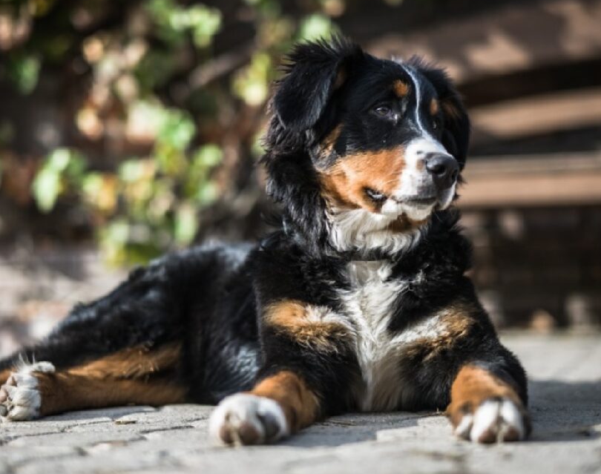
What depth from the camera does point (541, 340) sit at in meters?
6.87

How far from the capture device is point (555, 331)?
307 inches

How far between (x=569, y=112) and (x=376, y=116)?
4.72 metres

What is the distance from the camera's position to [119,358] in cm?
375

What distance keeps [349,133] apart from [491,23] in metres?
4.04

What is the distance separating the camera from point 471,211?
7.23 metres

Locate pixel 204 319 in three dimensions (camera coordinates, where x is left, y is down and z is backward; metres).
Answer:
(0.46, 0.40, -3.90)

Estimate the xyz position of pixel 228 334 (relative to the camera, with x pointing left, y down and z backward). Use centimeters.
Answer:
(33, 45, -373)

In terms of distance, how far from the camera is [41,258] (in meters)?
8.33

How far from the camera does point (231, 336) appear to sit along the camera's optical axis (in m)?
3.71

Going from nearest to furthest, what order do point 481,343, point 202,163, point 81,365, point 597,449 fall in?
1. point 597,449
2. point 481,343
3. point 81,365
4. point 202,163

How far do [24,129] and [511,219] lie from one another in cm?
505

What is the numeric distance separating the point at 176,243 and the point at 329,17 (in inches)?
107

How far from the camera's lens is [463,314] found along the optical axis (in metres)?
3.16

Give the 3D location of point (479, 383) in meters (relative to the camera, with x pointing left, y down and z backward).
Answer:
(-0.60, 0.49, -2.72)

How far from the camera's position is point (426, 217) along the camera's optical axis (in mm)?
3328

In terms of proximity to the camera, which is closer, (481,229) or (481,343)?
(481,343)

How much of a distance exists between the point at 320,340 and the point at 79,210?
5741 mm

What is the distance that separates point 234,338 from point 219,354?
0.36 ft

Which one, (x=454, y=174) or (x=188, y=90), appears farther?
(x=188, y=90)

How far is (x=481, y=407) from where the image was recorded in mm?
2533

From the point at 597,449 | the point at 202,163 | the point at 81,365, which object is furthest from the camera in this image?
the point at 202,163
